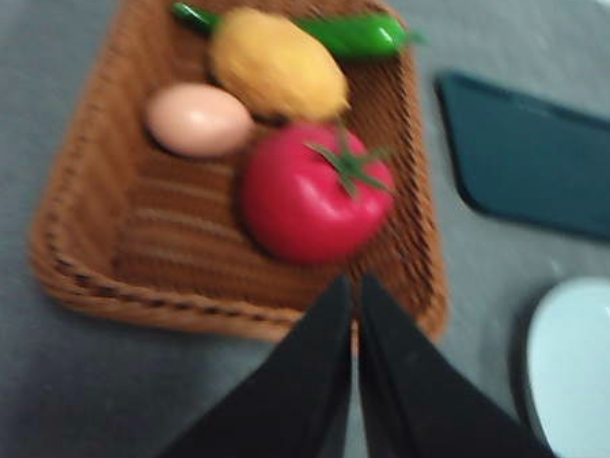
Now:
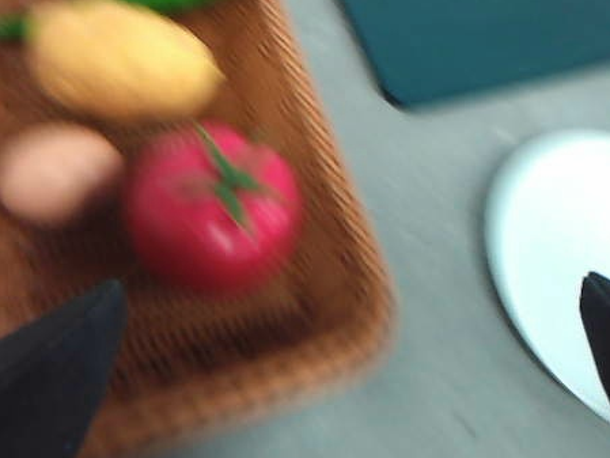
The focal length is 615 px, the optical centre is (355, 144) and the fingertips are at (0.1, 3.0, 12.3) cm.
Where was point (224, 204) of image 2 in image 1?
[340, 177]
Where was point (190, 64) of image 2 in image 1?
[333, 87]
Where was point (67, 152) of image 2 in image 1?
[219, 106]
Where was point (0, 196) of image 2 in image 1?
[148, 121]
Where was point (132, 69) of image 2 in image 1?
[291, 71]
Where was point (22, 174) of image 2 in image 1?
[173, 109]
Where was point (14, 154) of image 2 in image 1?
[172, 95]
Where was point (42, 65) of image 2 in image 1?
[224, 42]
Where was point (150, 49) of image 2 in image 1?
[310, 63]
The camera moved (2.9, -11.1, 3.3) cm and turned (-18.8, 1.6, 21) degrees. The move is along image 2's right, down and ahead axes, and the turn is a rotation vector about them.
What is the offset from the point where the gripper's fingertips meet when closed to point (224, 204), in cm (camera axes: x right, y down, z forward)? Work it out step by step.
Same point in image 1: (340, 177)
Lens distortion: small
Corrected for the turn = (340, 177) rotated by (18.8, -1.6, -21) degrees = (298, -18)
Disparity in y = -18 − 204 = -222 px
Pixels from centre = -18 − 144 = -162 px
Depth = (focal length × move down − pixels from centre × move ahead) / disparity = (615 × (-11.1) − (-162) × 3.3) / (-222) = (-6826.5 − (-534.6)) / (-222) = -6291.9 / (-222) = 28.3 cm
Right of the camera = (x − centre x) × depth / focal length = (224 − 355) × 28.3 / 615 = -6.0 cm
Down from the camera = (y − centre y) × depth / focal length = (204 − 144) × 28.3 / 615 = 2.8 cm
From the fingertips = (right, down, depth) − fingertips = (-6.0, 2.8, 28.3) − (0.1, 3.0, 12.3) = (-6.1, -0.2, 16.0) cm
Between the fingers? no
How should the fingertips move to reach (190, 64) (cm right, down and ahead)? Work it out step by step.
Same point in image 1: (333, 87)
Lens distortion: small
Corrected for the turn = (333, 87) rotated by (18.8, -1.6, -21) degrees = (254, -110)
Disparity in y = -110 − 64 = -174 px
Pixels from centre = -110 − 144 = -254 px
Depth = (focal length × move down − pixels from centre × move ahead) / disparity = (615 × (-11.1) − (-254) × 3.3) / (-174) = (-6826.5 − (-838.2)) / (-174) = -5988.3 / (-174) = 34.4 cm
Right of the camera = (x − centre x) × depth / focal length = (190 − 355) × 34.4 / 615 = -9.2 cm
Down from the camera = (y − centre y) × depth / focal length = (64 − 144) × 34.4 / 615 = -4.5 cm
From the fingertips = (right, down, depth) − fingertips = (-9.2, -4.5, 34.4) − (0.1, 3.0, 12.3) = (-9.3, -7.5, 22.1) cm
Between the fingers? no
